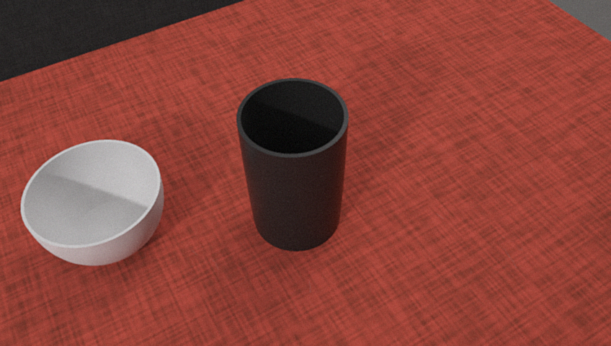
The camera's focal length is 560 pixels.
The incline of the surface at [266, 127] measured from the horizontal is 89°.
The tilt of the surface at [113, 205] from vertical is 89°.
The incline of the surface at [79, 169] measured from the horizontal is 77°.
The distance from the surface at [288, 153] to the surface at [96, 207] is 18.0 cm.
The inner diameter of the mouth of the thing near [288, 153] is 7.4 cm.
